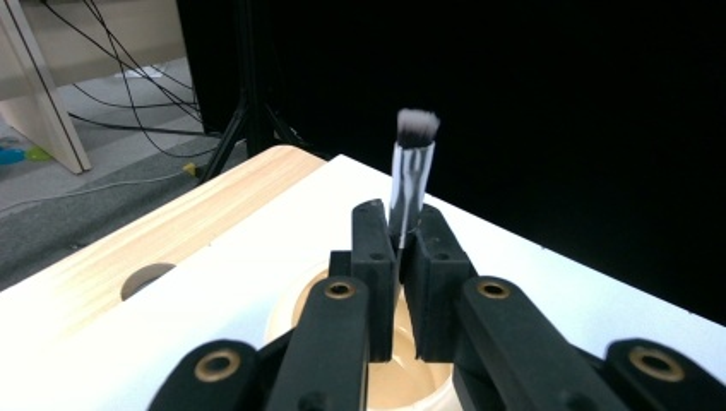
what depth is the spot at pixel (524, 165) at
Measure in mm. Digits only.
812

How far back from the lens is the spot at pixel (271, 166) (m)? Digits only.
0.461

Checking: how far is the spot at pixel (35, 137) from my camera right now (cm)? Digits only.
149.5

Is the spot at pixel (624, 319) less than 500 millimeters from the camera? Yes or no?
yes

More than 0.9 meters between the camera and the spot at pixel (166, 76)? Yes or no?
yes

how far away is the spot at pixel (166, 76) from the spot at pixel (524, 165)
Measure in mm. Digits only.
1652

